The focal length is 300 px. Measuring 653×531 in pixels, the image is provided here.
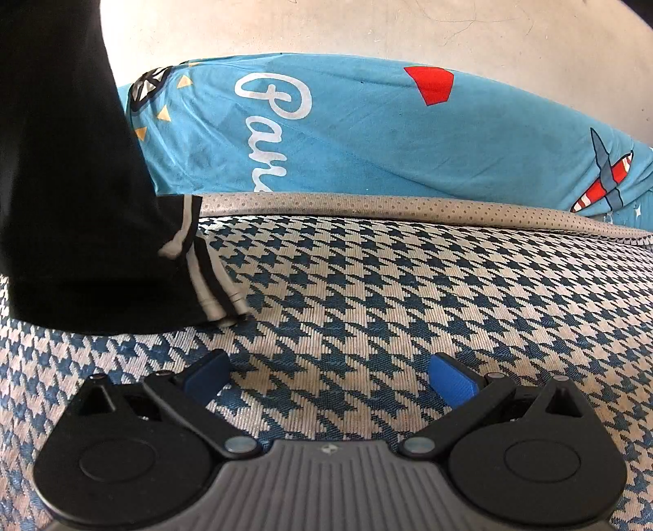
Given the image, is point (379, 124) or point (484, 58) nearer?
point (379, 124)

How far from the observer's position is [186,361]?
0.501ft

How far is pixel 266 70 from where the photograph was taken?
0.269 meters

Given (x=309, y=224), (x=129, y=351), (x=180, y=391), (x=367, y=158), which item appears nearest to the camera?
(x=180, y=391)

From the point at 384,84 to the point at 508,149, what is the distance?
0.172 metres

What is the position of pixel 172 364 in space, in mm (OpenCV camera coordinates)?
(-86, 45, 150)

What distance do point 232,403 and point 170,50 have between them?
1.520 ft

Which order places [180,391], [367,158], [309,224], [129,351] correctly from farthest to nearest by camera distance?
[367,158], [309,224], [129,351], [180,391]

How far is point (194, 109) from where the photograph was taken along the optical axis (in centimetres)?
27.3

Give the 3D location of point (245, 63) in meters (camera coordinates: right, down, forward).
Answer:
(-0.093, -0.246, 0.269)

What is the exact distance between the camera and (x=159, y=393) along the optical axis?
0.234 ft

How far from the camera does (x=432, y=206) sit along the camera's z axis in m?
0.306

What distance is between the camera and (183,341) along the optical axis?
0.163 meters

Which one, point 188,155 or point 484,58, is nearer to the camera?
point 188,155

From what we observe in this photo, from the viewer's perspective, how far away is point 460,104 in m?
0.287

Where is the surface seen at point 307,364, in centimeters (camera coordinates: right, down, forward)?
(-1.1, 4.3, 15.7)

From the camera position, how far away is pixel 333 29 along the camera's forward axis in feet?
1.020

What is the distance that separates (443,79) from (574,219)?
256 mm

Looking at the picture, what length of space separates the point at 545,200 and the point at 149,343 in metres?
0.457

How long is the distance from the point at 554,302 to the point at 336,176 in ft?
0.797

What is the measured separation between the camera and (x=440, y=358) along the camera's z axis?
0.123m

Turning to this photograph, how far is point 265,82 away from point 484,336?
12.36 inches

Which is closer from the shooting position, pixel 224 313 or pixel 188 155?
pixel 224 313
